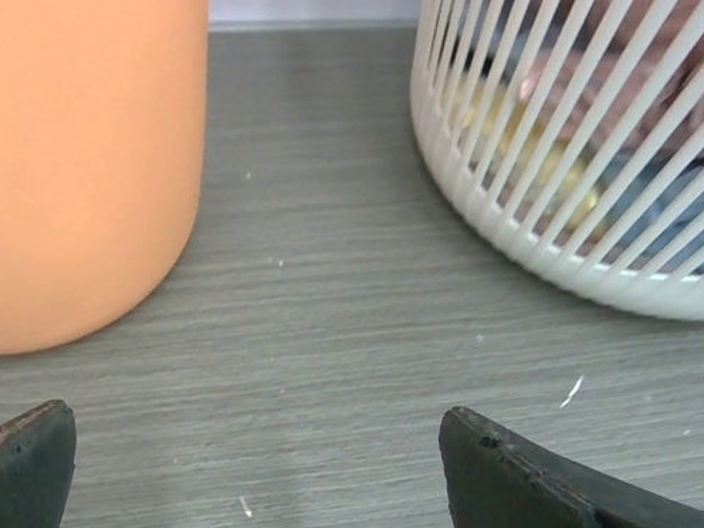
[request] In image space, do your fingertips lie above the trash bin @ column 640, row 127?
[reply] No.
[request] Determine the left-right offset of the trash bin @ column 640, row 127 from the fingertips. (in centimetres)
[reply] Just about 15.5 cm right.
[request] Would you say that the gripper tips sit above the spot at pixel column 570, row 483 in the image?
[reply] Yes.
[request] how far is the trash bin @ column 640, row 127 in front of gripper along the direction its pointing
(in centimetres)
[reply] The trash bin @ column 640, row 127 is 14.4 cm ahead.
